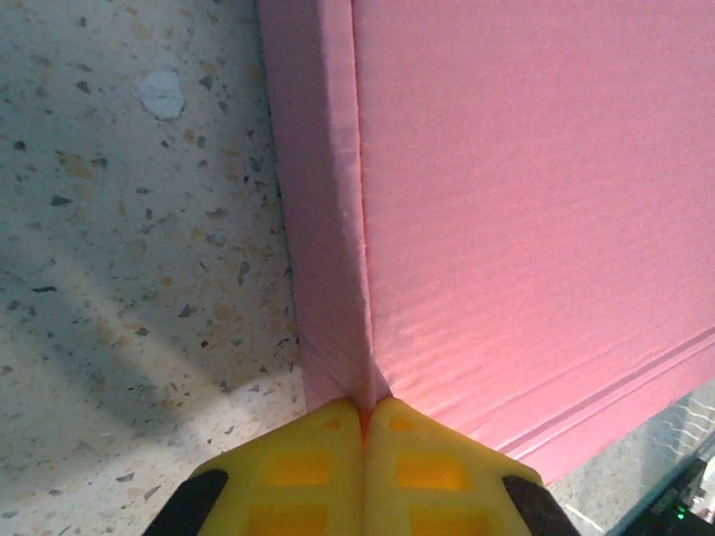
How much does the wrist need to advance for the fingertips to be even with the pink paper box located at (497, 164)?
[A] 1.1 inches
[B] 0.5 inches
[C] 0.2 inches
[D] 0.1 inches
A
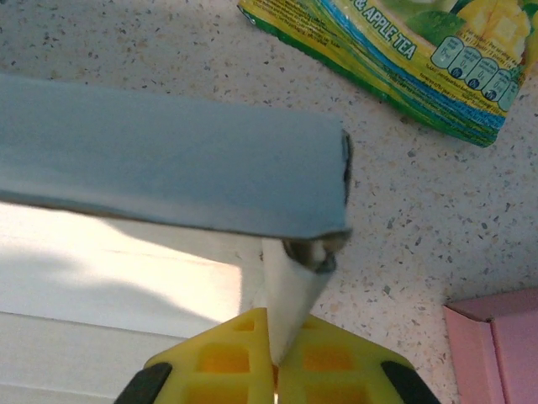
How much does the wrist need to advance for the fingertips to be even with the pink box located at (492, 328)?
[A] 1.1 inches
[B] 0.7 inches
A
